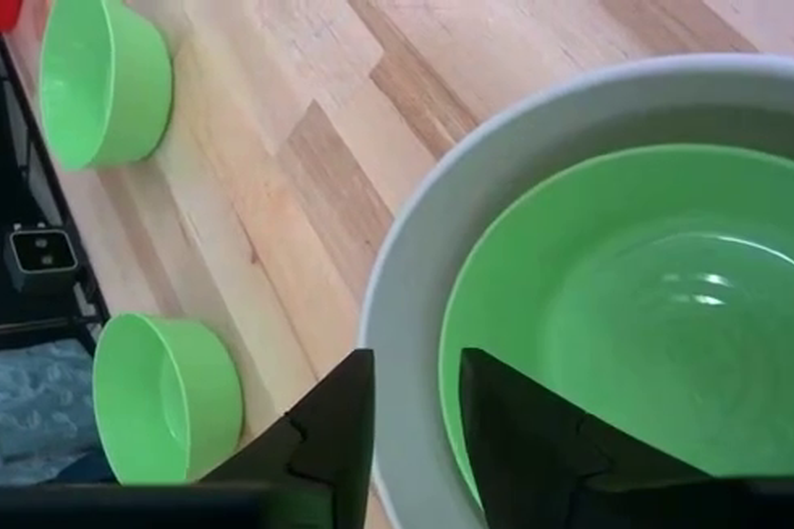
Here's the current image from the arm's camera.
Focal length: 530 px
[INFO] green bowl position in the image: (652, 324)
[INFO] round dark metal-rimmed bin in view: no
